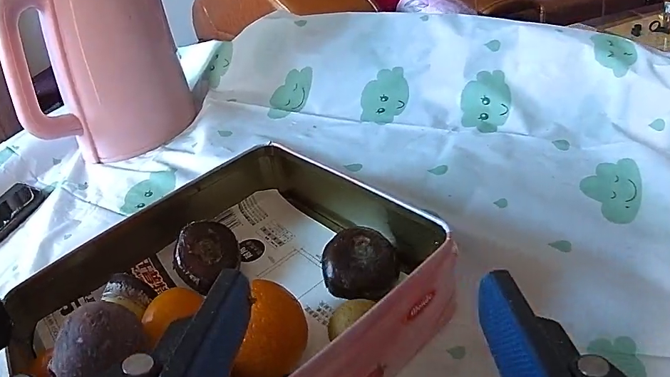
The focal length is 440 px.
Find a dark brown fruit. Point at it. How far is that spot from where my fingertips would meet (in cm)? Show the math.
Where the fingertips would meet: at (366, 284), depth: about 12.9 cm
Dark brown fruit: at (358, 259), depth: about 21.0 cm
Ahead = object depth - fingertip depth = 21.0 - 12.9 = 8.1 cm
Right of the fingertips: about -0.3 cm
Down from the fingertips: about 1.0 cm
Distance = sqrt(ahead^2 + right^2 + down^2) = sqrt(8.1^2 + (-0.3)^2 + 1.0^2) = 8.2 cm
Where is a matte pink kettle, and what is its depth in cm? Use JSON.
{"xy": [109, 40], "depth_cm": 34.6}
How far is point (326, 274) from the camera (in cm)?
21.3
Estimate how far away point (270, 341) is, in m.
0.163
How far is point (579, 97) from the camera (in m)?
0.325
